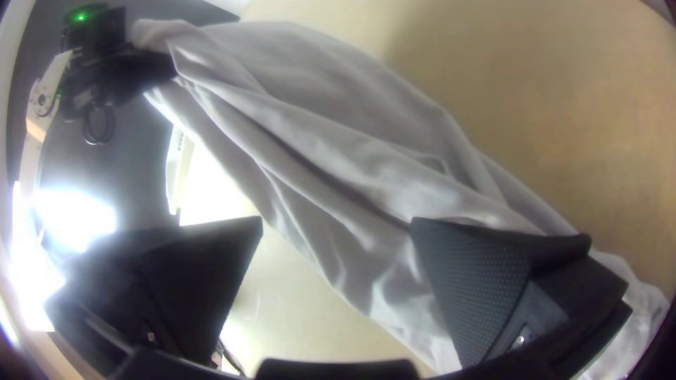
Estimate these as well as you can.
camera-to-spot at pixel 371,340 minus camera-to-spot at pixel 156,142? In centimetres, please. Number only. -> -75.0
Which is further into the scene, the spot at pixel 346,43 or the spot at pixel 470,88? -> spot at pixel 346,43
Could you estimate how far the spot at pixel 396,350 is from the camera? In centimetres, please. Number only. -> 16.5
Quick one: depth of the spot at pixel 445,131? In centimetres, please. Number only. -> 15.6
